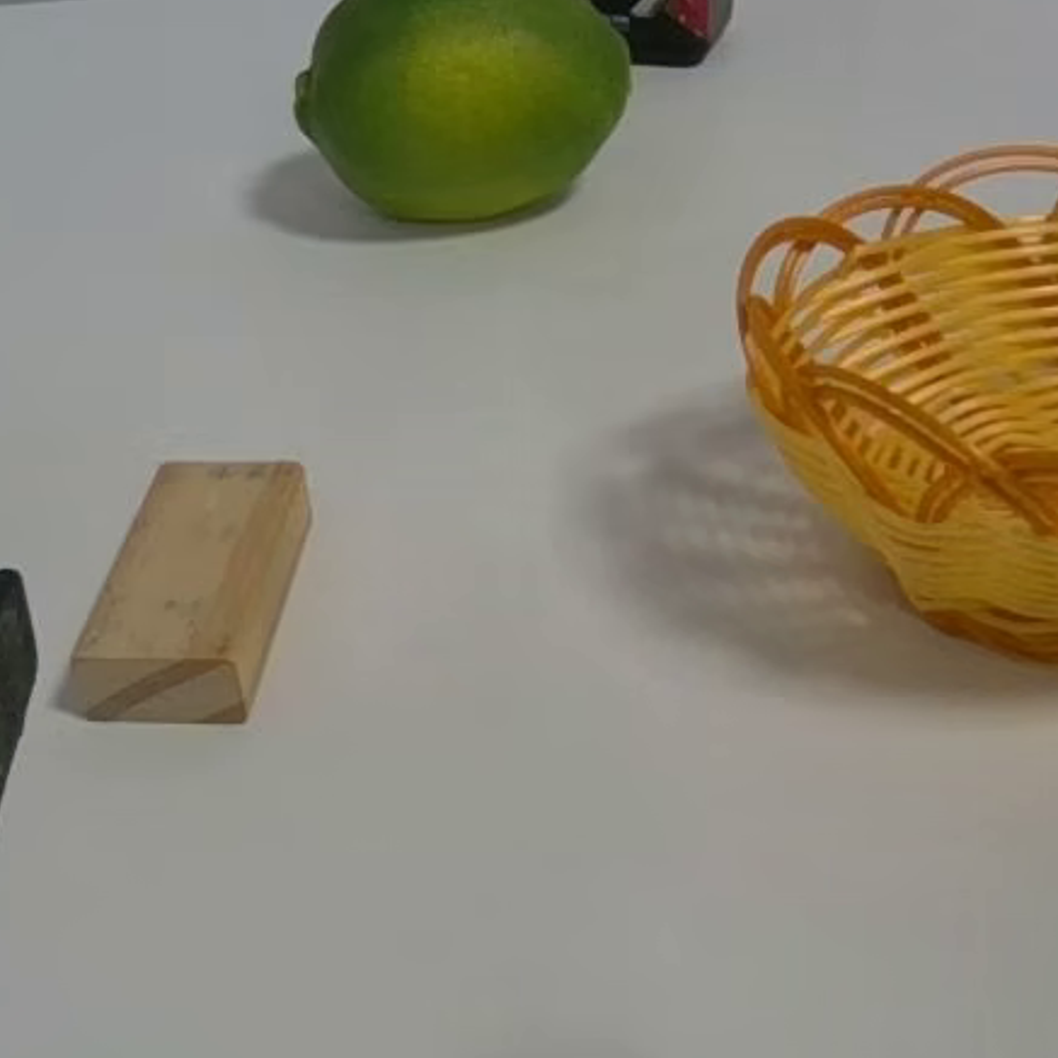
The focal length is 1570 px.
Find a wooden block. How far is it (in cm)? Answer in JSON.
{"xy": [211, 550], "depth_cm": 28.9}
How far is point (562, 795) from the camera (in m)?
0.259
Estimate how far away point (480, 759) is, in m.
0.267
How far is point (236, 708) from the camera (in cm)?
27.5
